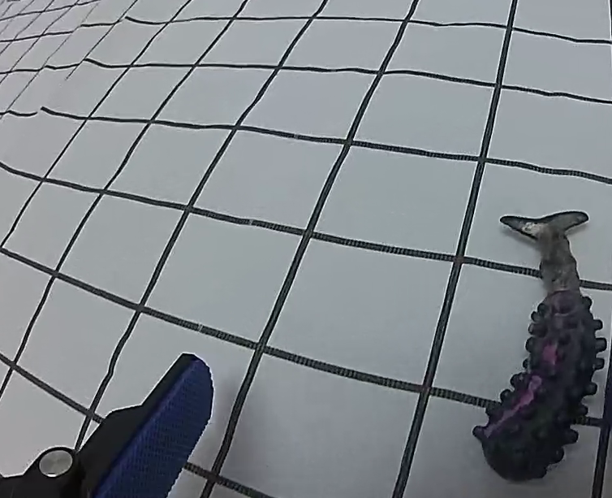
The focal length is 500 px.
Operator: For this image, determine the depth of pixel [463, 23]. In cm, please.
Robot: Approx. 19.4 centimeters.
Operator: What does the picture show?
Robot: A dark, knobbly toy with a tail fin lies on a white surface with a black grid, with a blue and black gripper finger at the lower left.
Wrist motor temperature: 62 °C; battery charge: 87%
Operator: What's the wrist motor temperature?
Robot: The wrist motor temperature is 62 °C.
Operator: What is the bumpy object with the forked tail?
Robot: A dark knobbly toy
